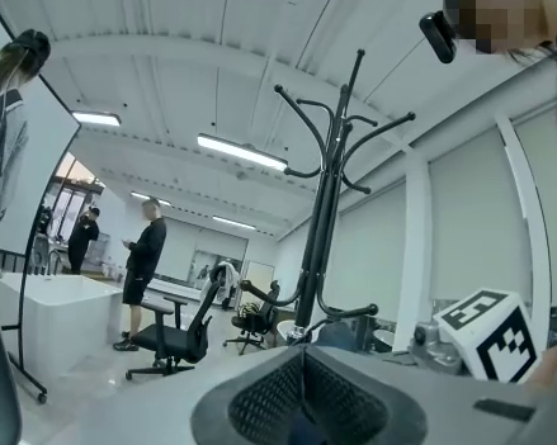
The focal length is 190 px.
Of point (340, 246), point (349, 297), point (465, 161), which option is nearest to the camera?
point (465, 161)

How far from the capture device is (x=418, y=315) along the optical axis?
3.916 feet

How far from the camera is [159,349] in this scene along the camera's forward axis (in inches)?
43.91

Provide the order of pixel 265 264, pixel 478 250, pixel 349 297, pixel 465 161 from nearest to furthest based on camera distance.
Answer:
pixel 478 250, pixel 465 161, pixel 349 297, pixel 265 264

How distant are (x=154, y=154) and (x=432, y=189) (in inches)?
155.94

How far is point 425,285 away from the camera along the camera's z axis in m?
1.275

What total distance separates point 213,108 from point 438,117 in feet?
7.886

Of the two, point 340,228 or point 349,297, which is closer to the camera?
point 349,297

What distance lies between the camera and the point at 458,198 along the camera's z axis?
126.8cm

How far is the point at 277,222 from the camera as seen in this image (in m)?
4.623

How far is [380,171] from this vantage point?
7.590ft

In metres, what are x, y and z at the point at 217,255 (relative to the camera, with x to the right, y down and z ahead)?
(-1.455, 0.760, 4.442)

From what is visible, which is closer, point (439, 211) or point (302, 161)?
point (439, 211)

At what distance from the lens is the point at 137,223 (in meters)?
4.312

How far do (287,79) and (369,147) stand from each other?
1284mm

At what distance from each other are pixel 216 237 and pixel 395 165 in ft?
12.986

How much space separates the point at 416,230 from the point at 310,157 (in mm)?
1728

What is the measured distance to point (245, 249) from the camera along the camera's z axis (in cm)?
455.0

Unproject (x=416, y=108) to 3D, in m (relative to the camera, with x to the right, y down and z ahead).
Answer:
(1.302, -1.174, 1.489)

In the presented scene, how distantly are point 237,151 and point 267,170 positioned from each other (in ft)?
2.859

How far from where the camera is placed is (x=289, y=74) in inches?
59.06

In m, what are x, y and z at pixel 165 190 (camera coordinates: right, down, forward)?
(-2.715, -0.810, 4.376)
